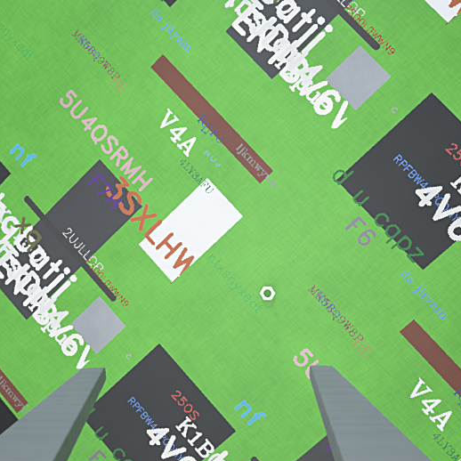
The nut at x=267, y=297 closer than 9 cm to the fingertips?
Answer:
No.
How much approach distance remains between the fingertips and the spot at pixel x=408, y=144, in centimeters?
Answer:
Along where the gripper points, the separation between its tips and the spot at pixel x=408, y=144 is 19.8 cm.
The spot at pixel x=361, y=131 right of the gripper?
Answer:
Yes.
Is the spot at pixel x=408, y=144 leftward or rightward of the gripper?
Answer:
Relative to my fingers, the spot at pixel x=408, y=144 is on my right.
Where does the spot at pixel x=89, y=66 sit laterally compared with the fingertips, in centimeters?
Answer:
The horizontal offset in the image from the tool tip to the spot at pixel x=89, y=66 is 11.0 cm left.
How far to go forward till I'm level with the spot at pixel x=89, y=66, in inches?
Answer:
Depth-wise, along the approach, the spot at pixel x=89, y=66 lies in front of the fingers by 9.9 in.
